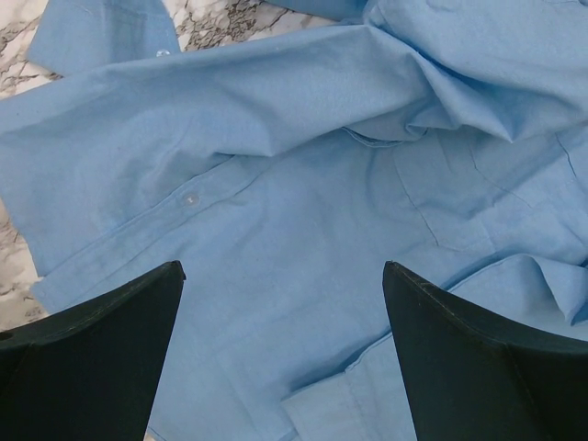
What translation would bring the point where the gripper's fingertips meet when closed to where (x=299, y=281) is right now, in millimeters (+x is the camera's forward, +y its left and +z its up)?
(156, -9, -29)

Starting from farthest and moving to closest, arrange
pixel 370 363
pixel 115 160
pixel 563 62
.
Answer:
pixel 370 363
pixel 115 160
pixel 563 62

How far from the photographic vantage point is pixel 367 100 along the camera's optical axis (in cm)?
22.2

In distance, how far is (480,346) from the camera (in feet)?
0.235

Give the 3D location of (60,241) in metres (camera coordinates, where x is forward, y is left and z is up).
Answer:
(0.291, 0.193, -0.013)

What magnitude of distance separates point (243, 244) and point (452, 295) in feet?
0.717

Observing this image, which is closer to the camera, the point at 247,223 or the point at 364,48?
the point at 364,48

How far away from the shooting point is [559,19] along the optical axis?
0.195 metres

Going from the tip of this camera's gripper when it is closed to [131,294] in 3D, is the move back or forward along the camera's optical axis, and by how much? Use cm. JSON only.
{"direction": "back", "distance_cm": 4.3}

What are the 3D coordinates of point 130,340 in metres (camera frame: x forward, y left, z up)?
(0.104, 0.049, -0.034)

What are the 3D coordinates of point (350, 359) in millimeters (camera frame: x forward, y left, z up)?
(305, -46, -115)

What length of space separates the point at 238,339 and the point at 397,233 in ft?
0.533

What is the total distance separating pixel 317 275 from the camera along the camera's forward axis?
0.997 ft

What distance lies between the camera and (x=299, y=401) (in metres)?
0.295

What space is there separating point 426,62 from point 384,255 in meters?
0.157

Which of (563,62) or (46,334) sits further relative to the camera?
(563,62)

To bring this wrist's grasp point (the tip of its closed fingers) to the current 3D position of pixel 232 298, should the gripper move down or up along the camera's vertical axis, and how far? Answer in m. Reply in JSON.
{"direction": "down", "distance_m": 0.044}

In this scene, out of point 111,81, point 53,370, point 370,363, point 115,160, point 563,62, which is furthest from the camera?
point 370,363

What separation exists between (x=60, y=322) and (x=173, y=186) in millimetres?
205

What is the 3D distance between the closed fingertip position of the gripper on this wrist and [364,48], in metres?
0.145

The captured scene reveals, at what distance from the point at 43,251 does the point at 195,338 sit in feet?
0.473

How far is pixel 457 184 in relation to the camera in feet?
0.970

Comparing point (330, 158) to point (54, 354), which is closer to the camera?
point (54, 354)

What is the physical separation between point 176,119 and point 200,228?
8.9 cm

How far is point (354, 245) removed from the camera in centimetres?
30.1

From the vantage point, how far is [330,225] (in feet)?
0.986

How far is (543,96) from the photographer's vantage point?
18.0 centimetres
